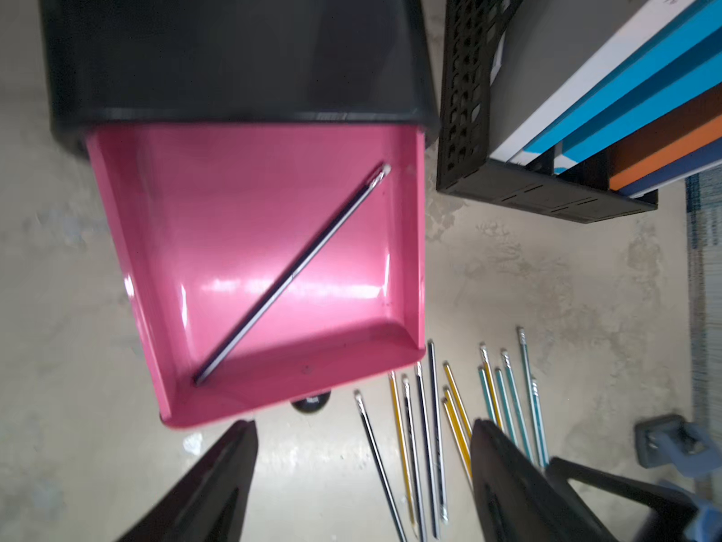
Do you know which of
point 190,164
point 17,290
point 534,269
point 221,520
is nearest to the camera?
point 221,520

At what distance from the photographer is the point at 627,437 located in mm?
436

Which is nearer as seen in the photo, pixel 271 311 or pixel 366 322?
pixel 271 311

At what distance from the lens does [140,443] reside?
27.1 centimetres

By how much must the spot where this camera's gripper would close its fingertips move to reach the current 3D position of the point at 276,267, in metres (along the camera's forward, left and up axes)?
(0.107, 0.059, 0.051)

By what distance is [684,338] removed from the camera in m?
0.486

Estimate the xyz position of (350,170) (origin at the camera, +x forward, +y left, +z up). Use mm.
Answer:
(204, 7, 64)

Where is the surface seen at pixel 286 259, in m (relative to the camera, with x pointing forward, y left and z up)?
(0.205, 0.050, 0.007)

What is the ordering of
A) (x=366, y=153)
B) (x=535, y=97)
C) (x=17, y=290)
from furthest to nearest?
1. (x=17, y=290)
2. (x=535, y=97)
3. (x=366, y=153)

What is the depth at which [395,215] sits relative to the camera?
0.215 meters

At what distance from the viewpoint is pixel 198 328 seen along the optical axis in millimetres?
194

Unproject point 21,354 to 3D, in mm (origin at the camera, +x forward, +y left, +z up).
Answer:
(252, 273, -63)

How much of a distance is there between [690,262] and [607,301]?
0.221 meters

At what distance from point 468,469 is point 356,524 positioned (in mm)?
137

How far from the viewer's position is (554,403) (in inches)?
15.76

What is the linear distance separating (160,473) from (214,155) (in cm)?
26.5

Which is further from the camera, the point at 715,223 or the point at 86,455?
the point at 715,223

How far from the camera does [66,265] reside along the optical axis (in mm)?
263

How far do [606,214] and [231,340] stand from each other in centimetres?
45.5

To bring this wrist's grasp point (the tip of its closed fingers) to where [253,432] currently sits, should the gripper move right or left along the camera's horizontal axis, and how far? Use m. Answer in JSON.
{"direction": "left", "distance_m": 0.036}

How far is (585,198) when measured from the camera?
33.7 centimetres

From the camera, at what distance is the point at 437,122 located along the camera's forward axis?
17.7cm

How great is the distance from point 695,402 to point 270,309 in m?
0.690

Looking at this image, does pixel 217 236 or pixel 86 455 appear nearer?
pixel 217 236

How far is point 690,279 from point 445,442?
51.7 centimetres

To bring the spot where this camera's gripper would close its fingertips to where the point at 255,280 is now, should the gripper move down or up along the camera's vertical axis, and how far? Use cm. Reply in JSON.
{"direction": "up", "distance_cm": 4.3}

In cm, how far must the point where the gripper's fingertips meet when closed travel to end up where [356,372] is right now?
11.2
